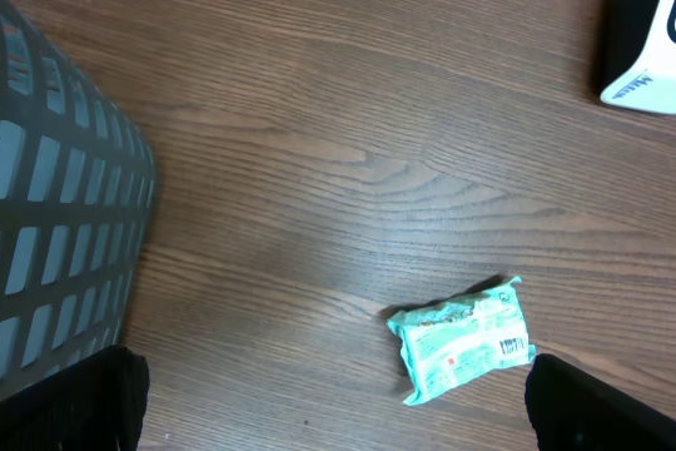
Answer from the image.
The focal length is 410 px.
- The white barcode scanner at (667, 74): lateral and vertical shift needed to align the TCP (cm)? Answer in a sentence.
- In the wrist camera view, aligning the jaws with the white barcode scanner at (667, 74) takes a move of 25.6 centimeters to the right and 4.1 centimeters up.
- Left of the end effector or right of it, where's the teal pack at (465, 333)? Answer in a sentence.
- With respect to the fingers, the teal pack at (465, 333) is located on the right.
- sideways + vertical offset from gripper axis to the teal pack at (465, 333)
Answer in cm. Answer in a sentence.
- The in-plane displacement from the gripper axis to the teal pack at (465, 333) amounts to 10.8 centimeters to the right and 15.4 centimeters down.
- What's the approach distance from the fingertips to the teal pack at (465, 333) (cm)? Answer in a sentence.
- In the gripper's forward direction, the gap from the tips to the teal pack at (465, 333) measures 19.1 centimeters.
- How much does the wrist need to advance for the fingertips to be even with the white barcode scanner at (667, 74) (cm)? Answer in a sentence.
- Depth-wise, along the approach, the white barcode scanner at (667, 74) lies in front of the fingers by 25.9 centimeters.
